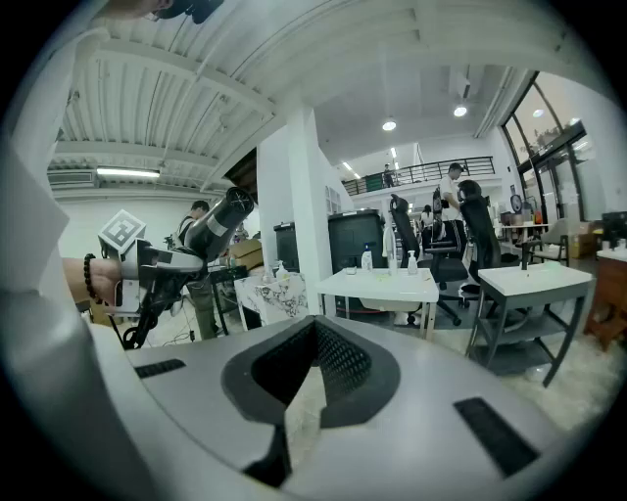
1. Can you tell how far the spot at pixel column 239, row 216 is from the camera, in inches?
About 7.9 inches.
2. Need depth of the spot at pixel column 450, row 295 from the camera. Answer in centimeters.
It's roughly 115.2 centimeters from the lens.
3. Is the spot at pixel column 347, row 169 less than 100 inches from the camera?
no
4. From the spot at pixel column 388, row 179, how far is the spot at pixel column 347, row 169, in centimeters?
The distance is about 189.7 centimeters.
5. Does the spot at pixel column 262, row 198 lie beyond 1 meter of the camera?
yes
